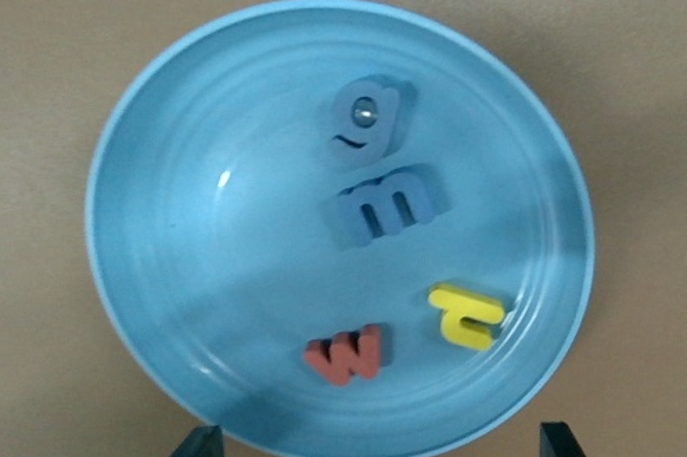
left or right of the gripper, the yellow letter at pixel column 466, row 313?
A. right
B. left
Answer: A
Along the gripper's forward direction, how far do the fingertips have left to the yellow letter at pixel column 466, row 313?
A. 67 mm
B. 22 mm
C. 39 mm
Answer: A
